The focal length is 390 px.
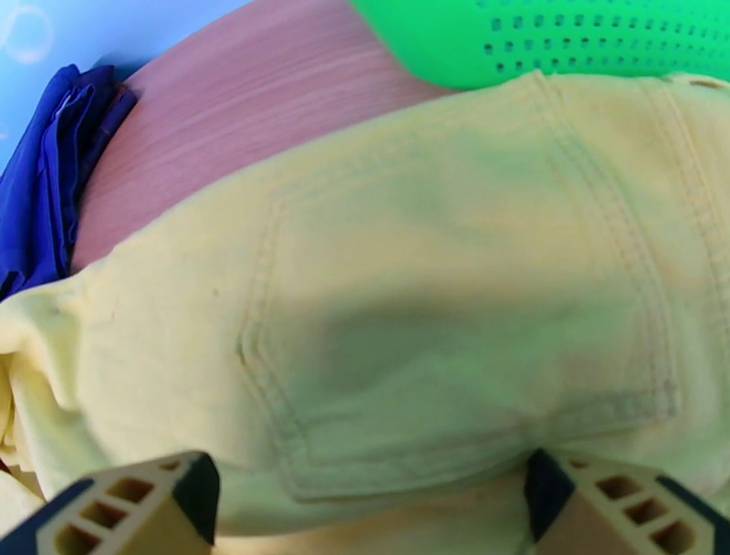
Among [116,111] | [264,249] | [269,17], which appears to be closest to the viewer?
[264,249]

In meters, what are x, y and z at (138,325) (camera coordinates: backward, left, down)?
(-0.159, 0.115, 0.019)

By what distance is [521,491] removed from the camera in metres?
0.088

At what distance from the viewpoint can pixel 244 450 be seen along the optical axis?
120 mm

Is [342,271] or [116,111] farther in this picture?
[116,111]

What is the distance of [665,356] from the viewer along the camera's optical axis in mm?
82

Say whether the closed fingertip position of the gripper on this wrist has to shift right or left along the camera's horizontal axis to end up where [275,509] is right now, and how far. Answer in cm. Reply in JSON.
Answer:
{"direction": "left", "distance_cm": 3.6}

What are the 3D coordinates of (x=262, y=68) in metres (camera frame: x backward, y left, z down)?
(-0.191, 0.066, -0.128)

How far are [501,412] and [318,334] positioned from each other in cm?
6.2

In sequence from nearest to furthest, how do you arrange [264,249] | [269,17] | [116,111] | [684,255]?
[684,255] → [264,249] → [269,17] → [116,111]

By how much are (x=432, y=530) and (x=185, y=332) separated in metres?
0.120

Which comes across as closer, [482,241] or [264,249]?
[482,241]

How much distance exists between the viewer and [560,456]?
3.27 inches

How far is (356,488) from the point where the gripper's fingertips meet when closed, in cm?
1.9

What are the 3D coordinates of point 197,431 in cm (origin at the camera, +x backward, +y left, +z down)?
(-12.9, 6.9, 5.6)

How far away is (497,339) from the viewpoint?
104 millimetres

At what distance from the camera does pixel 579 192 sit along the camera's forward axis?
4.05 inches

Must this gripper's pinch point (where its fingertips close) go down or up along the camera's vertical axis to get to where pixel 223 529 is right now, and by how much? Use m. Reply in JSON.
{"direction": "down", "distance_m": 0.040}

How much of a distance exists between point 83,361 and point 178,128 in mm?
157

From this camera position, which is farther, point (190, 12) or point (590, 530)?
point (190, 12)

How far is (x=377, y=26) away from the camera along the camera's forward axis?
0.114 meters

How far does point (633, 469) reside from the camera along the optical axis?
69mm

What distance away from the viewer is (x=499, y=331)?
0.104 m

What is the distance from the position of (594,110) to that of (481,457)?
0.117m

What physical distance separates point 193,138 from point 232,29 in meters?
0.123

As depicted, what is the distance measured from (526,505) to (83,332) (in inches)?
9.54

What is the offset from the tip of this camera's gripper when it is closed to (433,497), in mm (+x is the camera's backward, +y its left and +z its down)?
(-6, -15, 11)
